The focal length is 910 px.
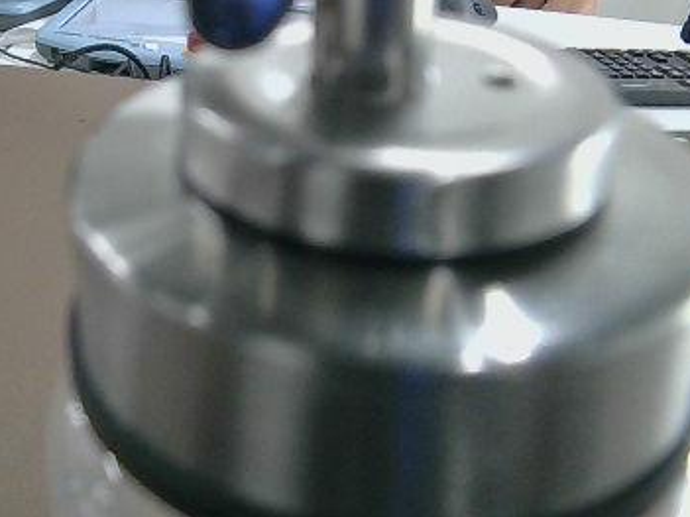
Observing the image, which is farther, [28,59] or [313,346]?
[28,59]

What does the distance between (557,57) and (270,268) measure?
11.5cm

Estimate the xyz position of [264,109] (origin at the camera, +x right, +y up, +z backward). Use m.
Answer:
(-0.018, 0.034, -0.206)

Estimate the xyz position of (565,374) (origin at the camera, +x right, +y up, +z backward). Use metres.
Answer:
(0.046, -0.024, -0.202)

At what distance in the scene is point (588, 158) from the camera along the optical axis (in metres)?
0.216

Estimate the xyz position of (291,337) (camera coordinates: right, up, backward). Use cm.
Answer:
(-1.1, -1.6, -18.5)

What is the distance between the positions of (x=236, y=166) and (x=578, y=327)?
0.082 m

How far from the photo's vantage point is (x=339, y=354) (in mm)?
184

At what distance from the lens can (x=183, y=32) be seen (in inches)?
36.94

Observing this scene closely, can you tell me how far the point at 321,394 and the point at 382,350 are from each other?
0.59 inches

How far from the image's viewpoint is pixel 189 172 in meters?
0.211

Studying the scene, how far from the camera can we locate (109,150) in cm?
23.5

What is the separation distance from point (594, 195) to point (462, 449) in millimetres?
73

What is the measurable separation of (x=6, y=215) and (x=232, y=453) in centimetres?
28.6

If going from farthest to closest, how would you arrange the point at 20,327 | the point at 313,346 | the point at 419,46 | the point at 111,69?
the point at 111,69 > the point at 20,327 > the point at 419,46 > the point at 313,346

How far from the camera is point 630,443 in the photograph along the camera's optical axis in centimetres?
24.0

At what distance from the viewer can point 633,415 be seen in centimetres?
23.3

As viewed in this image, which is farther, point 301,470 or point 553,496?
point 553,496

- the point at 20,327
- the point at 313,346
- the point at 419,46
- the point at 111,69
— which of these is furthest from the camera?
the point at 111,69

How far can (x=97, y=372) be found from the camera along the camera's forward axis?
0.214 m

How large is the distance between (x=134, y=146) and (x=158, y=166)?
0.014m

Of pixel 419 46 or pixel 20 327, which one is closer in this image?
pixel 419 46

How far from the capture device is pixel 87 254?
0.685ft
